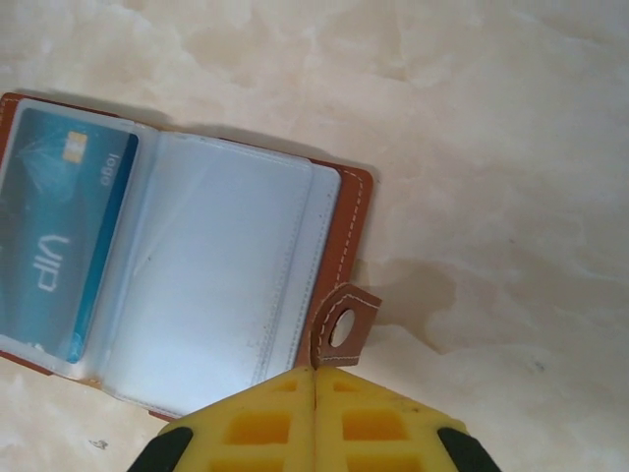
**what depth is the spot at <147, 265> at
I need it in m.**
The depth is 0.139 m.

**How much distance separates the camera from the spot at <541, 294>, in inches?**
Depth: 4.9 in.

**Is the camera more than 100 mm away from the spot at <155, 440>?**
no

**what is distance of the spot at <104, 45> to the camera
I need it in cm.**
About 15.7 cm from the camera.

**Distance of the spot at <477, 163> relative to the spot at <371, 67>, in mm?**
roughly 50 mm

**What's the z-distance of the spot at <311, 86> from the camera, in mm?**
141 mm from the camera.

